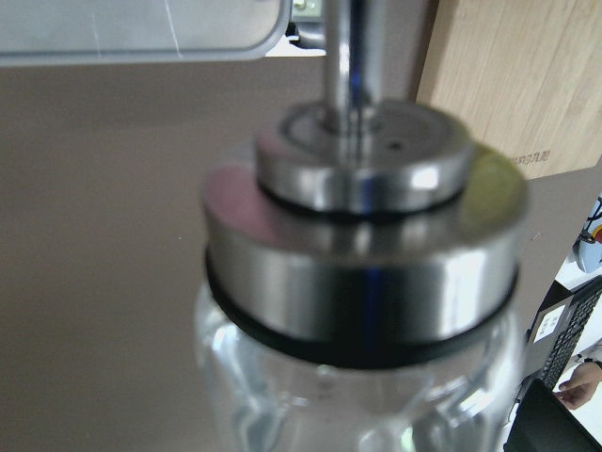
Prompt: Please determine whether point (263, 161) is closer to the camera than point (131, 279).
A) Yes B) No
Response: A

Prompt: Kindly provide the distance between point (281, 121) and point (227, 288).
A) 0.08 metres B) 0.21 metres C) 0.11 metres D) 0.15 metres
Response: C

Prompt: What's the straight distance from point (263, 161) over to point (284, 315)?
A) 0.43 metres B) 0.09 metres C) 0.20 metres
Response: B

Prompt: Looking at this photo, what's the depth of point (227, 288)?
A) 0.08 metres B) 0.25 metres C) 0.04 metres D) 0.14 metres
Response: B

